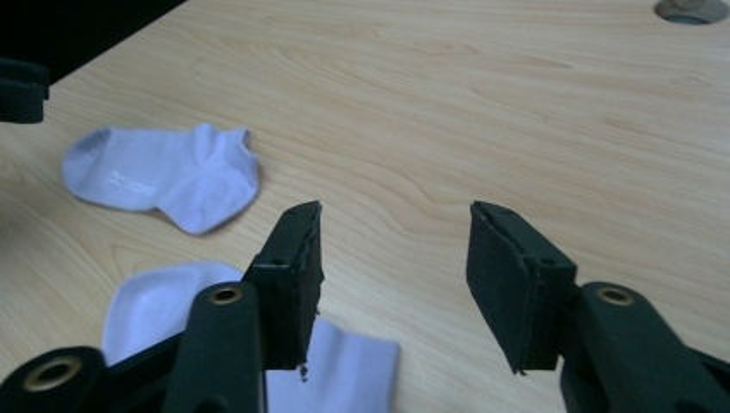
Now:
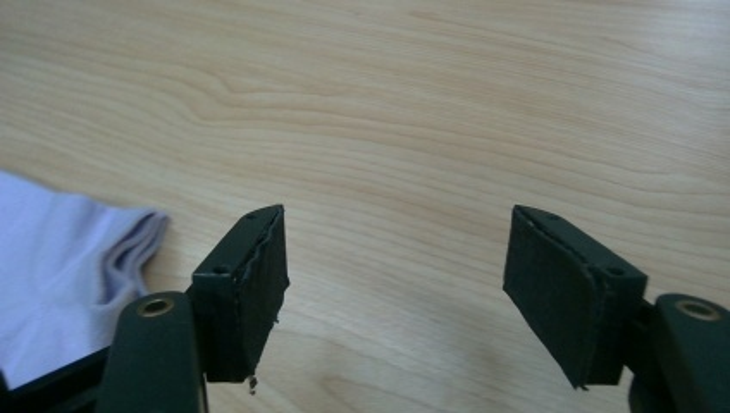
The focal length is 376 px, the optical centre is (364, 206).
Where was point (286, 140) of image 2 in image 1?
hidden
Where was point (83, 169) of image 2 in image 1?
hidden
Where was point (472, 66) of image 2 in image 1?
[697, 195]
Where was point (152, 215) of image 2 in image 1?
[390, 346]
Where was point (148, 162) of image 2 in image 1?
[365, 275]
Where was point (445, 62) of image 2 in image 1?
[662, 188]
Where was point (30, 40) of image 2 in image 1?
[226, 123]
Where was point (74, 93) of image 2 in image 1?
[277, 186]
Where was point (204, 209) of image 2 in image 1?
[434, 340]
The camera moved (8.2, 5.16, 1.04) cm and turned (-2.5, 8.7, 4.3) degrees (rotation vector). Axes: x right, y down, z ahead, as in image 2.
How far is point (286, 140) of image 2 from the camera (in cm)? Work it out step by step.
Same point in image 1: hidden, so can't triangulate
Depth ~ 18.8 cm
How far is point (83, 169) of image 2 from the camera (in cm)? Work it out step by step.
Same point in image 1: hidden, so can't triangulate
Depth ~ 19.0 cm
